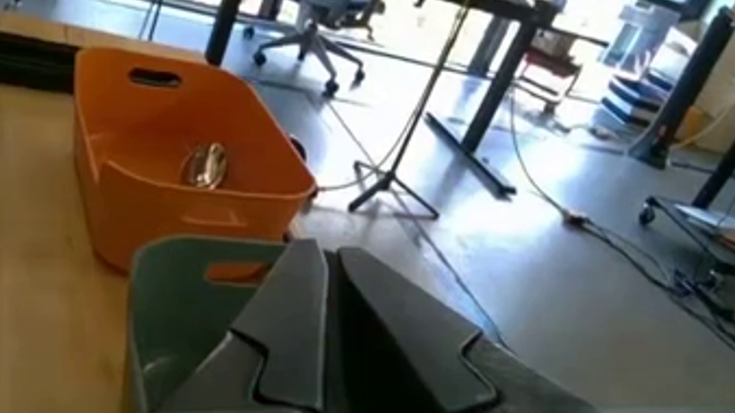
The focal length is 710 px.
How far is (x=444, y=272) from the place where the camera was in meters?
2.46

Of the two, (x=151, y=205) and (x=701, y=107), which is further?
(x=701, y=107)

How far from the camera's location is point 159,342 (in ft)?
1.23

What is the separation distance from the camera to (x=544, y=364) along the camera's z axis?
2.21 metres

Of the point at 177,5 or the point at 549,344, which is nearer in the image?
the point at 549,344

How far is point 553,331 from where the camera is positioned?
7.863 ft

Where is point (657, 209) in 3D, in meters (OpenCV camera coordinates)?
(1.404, 0.008, 3.668)

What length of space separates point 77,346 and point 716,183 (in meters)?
3.73

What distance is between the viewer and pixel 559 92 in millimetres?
4477

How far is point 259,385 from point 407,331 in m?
0.02

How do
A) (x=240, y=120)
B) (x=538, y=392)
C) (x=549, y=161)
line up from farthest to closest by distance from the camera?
(x=549, y=161) > (x=240, y=120) > (x=538, y=392)

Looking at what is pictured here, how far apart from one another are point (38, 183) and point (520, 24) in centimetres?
291.0

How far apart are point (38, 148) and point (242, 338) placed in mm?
510

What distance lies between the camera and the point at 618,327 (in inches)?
102.24

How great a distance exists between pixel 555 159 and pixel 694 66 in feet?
3.37

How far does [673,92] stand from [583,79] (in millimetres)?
696

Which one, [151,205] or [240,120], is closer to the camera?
[151,205]

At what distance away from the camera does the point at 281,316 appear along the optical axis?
0.08 m

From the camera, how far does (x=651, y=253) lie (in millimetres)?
3281

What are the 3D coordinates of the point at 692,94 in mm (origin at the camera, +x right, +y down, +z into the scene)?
(1847, -652, 4266)

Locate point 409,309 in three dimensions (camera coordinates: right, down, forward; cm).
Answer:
(0.4, 1.2, 8.3)

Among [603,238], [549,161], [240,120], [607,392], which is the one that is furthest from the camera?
[549,161]

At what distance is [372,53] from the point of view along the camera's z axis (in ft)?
12.46
